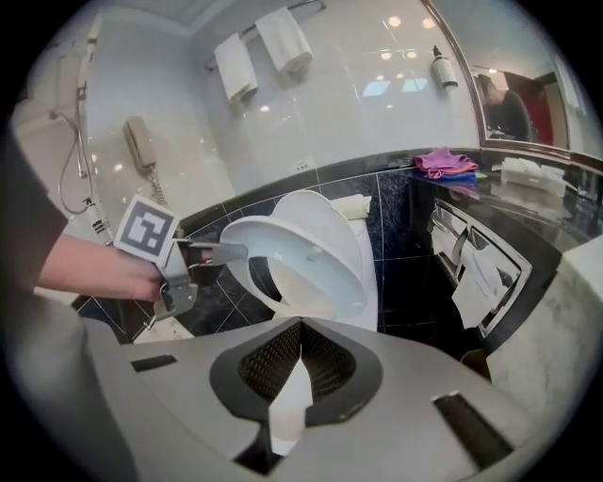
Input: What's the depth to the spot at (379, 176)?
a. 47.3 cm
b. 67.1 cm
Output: a
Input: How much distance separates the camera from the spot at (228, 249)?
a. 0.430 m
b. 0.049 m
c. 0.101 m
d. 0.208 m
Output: d
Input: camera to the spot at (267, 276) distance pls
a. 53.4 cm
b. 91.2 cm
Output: b
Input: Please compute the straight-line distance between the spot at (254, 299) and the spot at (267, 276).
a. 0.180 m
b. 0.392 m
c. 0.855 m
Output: a
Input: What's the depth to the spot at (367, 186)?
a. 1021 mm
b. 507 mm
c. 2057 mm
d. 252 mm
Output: b
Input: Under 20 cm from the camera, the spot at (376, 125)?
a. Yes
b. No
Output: b
